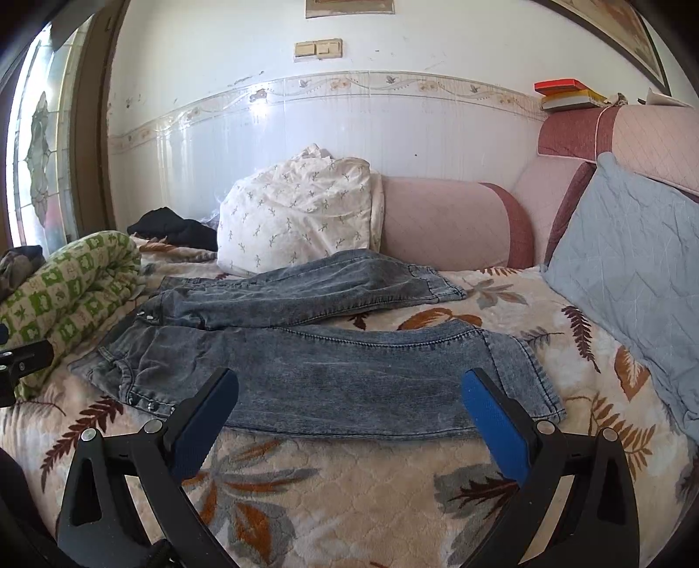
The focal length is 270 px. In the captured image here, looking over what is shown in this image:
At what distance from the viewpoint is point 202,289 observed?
1.479 feet

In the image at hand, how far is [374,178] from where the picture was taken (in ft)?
2.042

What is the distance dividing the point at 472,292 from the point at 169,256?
730 mm

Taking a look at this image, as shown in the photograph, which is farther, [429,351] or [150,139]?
[150,139]

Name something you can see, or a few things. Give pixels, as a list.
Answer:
- grey-blue cushion (633, 271)

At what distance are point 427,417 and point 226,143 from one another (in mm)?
1022

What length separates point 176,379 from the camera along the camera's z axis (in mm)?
263

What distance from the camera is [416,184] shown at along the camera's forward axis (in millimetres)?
653

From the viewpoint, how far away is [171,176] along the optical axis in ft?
2.853

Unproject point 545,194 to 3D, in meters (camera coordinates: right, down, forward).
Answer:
(0.580, -0.286, 0.593)

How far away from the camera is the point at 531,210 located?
0.629 metres

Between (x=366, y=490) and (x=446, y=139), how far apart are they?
93.4 cm

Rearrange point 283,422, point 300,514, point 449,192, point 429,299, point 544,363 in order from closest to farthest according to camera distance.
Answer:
point 300,514
point 283,422
point 544,363
point 429,299
point 449,192

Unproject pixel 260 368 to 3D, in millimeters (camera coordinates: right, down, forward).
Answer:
(-106, 94, 309)

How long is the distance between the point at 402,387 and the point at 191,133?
43.94 inches

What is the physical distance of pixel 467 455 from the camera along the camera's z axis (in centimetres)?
19.1

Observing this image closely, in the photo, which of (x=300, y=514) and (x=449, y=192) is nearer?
(x=300, y=514)

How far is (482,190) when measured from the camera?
644 millimetres
